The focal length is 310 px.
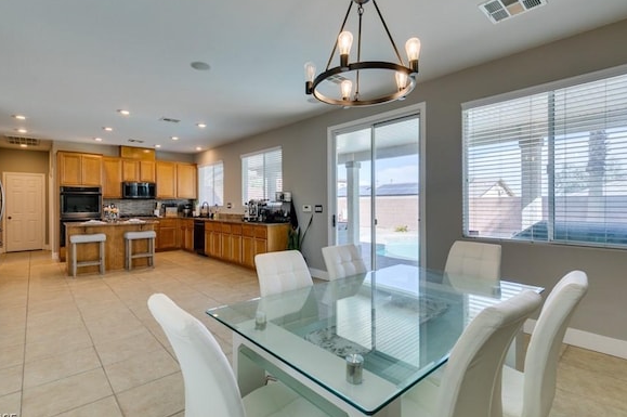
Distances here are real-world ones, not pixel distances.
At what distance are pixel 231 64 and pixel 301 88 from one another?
40.3 inches

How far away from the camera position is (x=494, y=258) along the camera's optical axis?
2617 millimetres

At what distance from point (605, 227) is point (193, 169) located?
341 inches

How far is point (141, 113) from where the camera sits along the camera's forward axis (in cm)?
495

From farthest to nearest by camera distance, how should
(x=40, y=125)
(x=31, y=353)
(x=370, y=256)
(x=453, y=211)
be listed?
(x=40, y=125)
(x=370, y=256)
(x=453, y=211)
(x=31, y=353)

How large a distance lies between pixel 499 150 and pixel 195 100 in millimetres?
3964

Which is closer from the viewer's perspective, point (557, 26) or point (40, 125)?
point (557, 26)

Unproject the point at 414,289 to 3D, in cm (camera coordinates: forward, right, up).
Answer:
(237, 76, -61)

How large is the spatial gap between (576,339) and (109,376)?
3982 mm

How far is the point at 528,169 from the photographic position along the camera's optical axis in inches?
125

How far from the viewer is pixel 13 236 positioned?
7.71 m

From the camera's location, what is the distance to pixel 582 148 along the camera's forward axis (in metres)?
2.89

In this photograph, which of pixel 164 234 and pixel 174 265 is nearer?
pixel 174 265

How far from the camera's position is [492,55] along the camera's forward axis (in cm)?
318

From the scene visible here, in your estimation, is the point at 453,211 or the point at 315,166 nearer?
the point at 453,211

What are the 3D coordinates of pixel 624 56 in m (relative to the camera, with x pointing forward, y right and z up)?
(2.64, 2.59, 1.27)

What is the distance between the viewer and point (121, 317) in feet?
11.1

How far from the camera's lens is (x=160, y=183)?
821 centimetres

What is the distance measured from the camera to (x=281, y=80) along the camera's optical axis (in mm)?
3703

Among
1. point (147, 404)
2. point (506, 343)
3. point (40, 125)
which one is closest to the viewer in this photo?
point (506, 343)

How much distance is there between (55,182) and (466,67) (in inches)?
327

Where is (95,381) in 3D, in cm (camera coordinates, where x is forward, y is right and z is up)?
(220, -158, -126)

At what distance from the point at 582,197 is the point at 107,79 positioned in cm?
518
